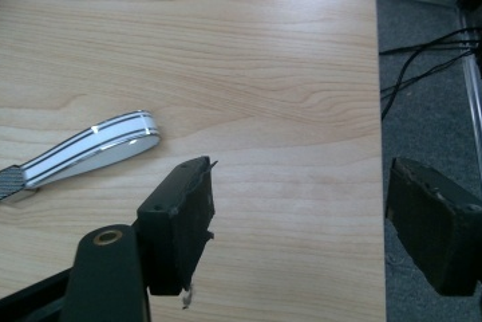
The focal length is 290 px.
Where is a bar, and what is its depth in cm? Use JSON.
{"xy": [87, 156], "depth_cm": 15.4}
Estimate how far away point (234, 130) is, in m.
0.187
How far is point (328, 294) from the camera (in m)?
0.158
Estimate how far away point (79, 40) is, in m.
0.199
